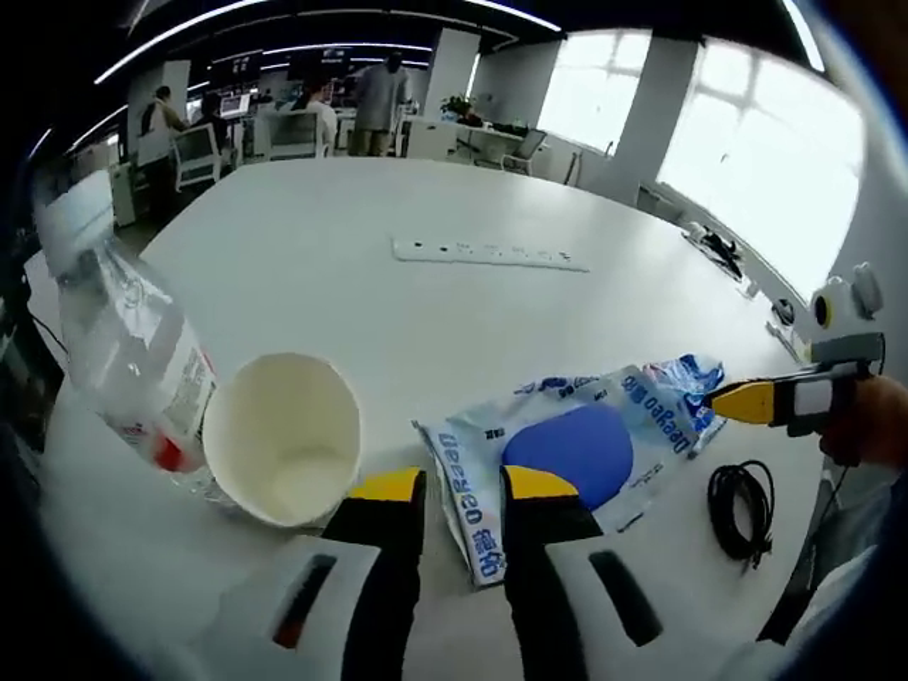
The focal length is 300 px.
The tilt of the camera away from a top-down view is 46 degrees.
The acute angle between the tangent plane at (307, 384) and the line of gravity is 13 degrees.
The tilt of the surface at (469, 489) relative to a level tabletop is 5 degrees.
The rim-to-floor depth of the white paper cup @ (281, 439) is 79 millimeters.
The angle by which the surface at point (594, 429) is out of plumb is 89 degrees.
